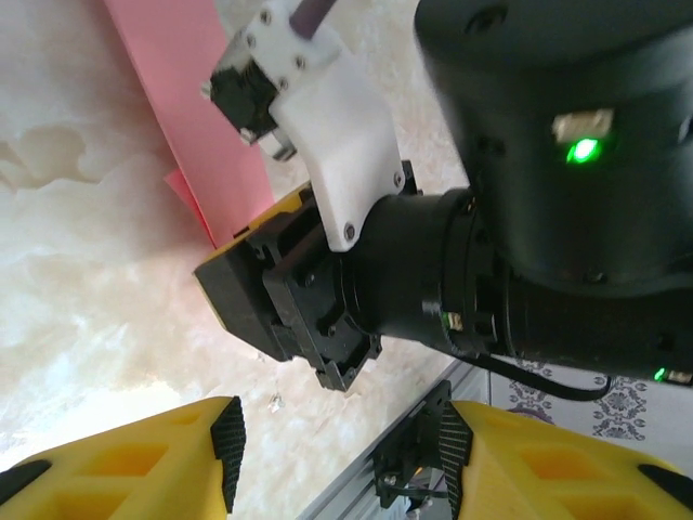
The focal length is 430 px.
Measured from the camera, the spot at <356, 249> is 0.155m away.
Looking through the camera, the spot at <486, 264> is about 0.127m away.
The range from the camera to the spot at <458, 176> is 0.622m.
